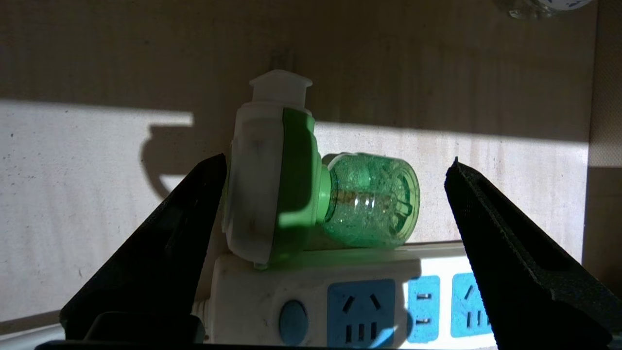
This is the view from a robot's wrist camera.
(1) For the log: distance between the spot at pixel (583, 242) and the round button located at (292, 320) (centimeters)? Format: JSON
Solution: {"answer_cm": 21.1}
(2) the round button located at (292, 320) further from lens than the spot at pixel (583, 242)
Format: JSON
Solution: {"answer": false}
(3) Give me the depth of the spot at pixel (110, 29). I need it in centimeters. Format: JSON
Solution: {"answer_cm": 14.6}
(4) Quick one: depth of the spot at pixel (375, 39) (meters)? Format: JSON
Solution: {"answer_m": 0.177}
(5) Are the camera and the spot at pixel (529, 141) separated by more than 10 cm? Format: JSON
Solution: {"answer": true}
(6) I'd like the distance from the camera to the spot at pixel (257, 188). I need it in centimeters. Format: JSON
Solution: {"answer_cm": 12.1}
